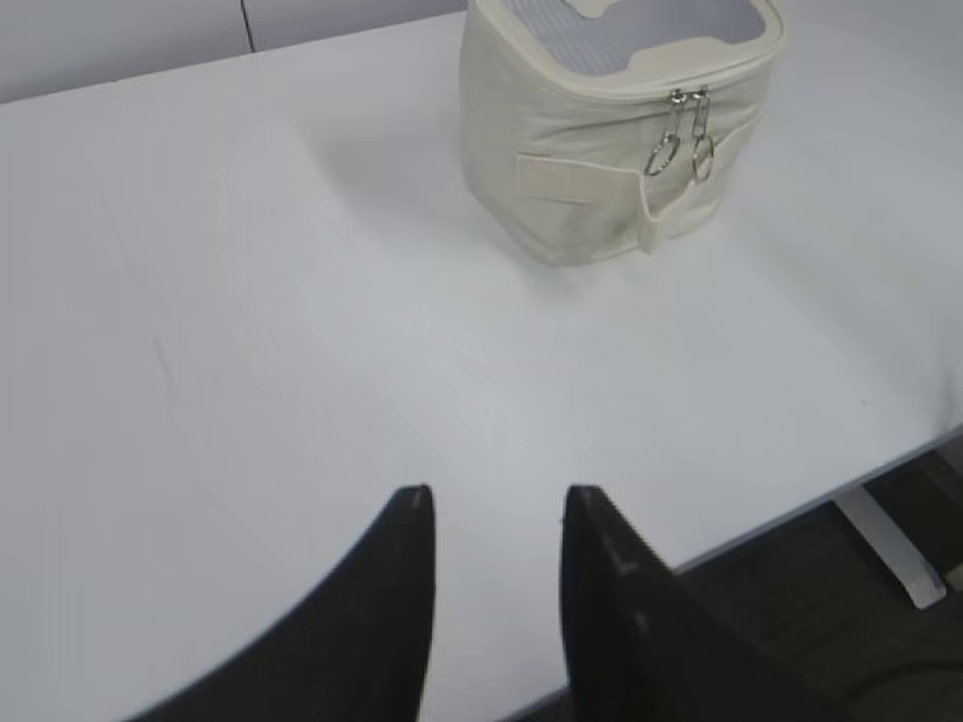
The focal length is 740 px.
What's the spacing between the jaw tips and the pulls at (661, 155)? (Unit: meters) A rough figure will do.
Approx. 0.38 m.
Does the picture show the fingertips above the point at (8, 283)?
No.
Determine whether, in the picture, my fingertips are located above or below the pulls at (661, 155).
Below.
